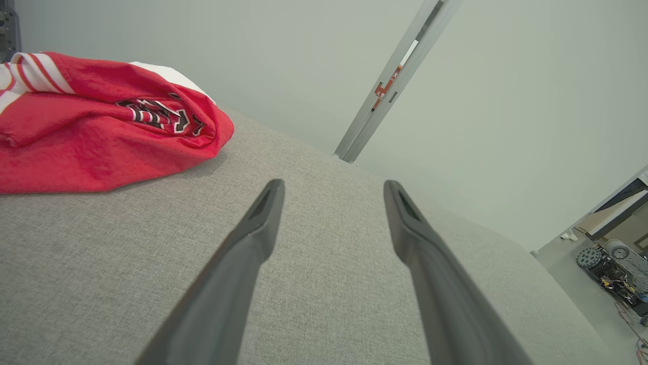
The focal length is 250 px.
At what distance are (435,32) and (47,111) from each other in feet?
2.470

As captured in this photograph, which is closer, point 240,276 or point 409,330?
point 240,276

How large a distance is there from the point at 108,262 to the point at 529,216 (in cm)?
126.2

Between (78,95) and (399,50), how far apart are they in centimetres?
66.8

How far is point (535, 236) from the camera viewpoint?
1.024 m

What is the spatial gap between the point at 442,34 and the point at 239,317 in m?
0.774

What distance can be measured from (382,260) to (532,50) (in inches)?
29.42

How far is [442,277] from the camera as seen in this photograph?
0.215 feet

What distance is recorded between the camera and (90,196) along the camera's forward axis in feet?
0.683

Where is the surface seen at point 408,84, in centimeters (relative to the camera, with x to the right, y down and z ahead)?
(24.3, -25.7, 70.6)

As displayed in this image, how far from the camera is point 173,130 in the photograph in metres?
0.260

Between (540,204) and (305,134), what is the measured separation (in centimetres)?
94.0

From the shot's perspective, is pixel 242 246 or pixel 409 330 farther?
pixel 409 330

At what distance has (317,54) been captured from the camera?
668 millimetres

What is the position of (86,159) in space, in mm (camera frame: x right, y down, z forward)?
(-206, -12, 208)

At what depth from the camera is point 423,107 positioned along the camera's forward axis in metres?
0.739

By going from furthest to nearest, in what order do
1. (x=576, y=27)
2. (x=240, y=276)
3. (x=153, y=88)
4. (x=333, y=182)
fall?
(x=576, y=27), (x=333, y=182), (x=153, y=88), (x=240, y=276)

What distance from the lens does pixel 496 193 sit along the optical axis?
906 millimetres

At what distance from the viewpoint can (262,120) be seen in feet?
2.516

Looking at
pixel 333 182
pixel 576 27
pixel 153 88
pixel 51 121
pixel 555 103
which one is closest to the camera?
pixel 51 121

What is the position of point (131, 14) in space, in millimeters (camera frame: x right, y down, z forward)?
(-501, -416, 619)

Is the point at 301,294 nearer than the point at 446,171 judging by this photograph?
Yes

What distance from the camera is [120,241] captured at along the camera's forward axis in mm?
194
